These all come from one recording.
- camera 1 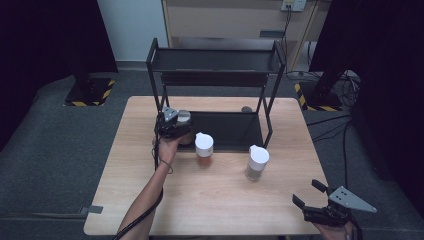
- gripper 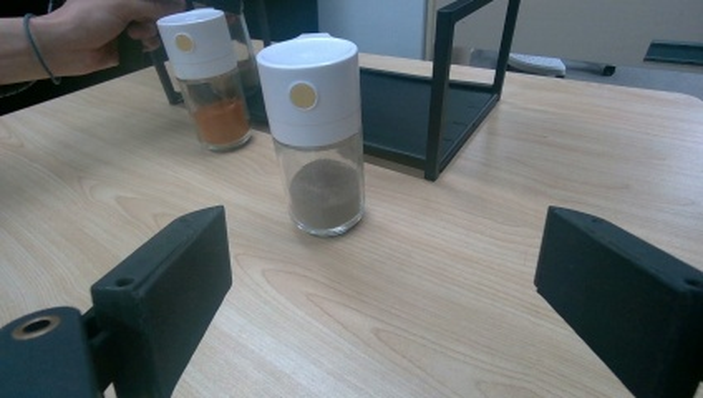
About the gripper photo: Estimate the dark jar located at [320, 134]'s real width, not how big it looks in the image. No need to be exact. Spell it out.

Fifty-eight millimetres.

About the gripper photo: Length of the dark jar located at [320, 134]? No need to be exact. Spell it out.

One hundred forty-two millimetres.

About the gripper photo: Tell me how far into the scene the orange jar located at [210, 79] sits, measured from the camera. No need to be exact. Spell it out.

Three hundred fifty-three millimetres.

